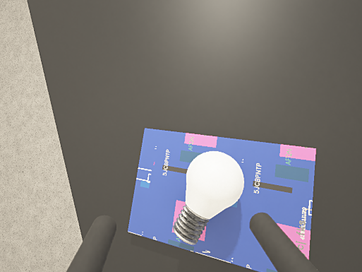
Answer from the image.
What is the depth value of the book located at (228, 231) (inches)? No need to be exact. Number only.
=> 7
Which is farther away in this picture, pixel (205, 216) or pixel (110, 209)?
=> pixel (110, 209)
How far off is the bulb located at (207, 193) from whoever took this picture (inches)? No need to be exact. Number only.
=> 6
Work out how far pixel (196, 211) is from the camera's viewpoint. Measure in inches. No need to be exact. Number only.
=> 6
Which has more distance from the camera: pixel (154, 248) or pixel (37, 143)?
=> pixel (37, 143)
